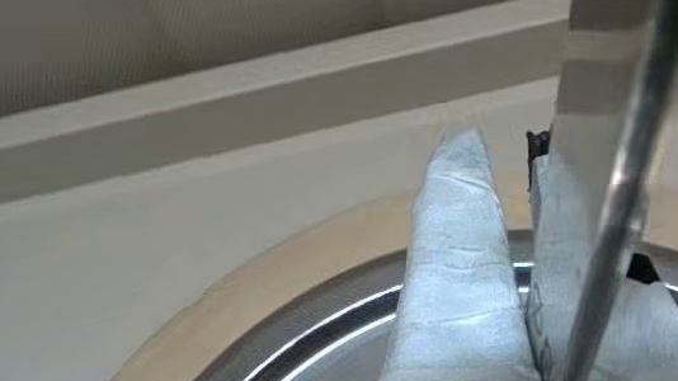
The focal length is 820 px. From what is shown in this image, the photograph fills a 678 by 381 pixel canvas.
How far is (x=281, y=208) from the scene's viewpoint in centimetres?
29.8

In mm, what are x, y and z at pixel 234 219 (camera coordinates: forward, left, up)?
(301, 36, -10)

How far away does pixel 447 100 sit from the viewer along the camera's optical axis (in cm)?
30.3

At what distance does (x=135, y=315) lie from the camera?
0.290 metres

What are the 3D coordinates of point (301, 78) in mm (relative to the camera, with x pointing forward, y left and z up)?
(284, 12, 38)

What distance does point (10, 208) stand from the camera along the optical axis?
32.7 centimetres

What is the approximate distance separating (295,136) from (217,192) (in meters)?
0.035

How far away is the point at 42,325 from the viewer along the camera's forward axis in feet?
0.971

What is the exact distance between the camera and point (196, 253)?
29.8 centimetres

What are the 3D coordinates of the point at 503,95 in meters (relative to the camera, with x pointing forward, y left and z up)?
(0.297, -0.061, 0.035)

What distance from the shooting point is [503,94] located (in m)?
0.298

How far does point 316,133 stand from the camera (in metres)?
0.313

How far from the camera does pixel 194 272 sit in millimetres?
294
